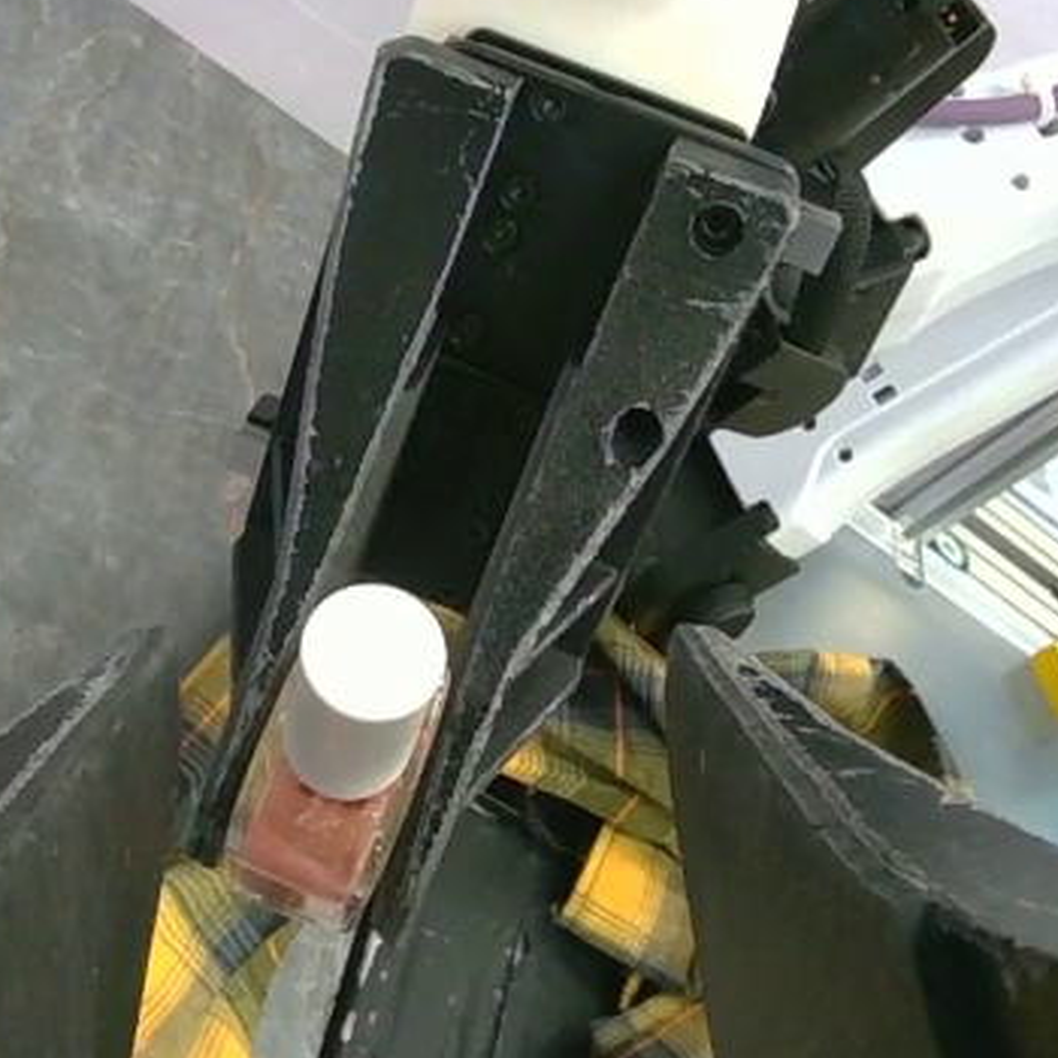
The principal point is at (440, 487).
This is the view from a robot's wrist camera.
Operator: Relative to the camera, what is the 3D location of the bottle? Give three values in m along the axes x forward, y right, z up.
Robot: (0.142, -0.011, -0.028)
